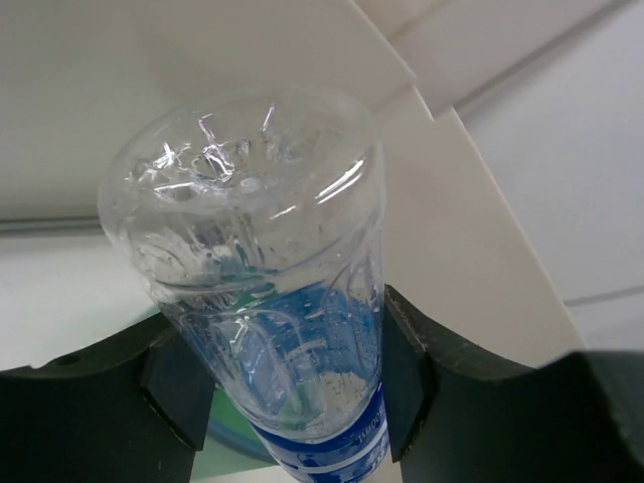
**checking depth order, pixel (458,205) or pixel (122,51) nearer the camera?**
Pixel (122,51), by the look of it.

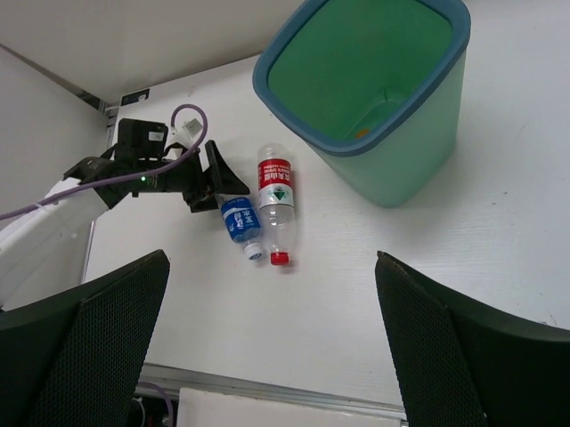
**checking depth order, pixel (473,101) or pixel (299,67) nearer the camera?**
Pixel (299,67), by the look of it.

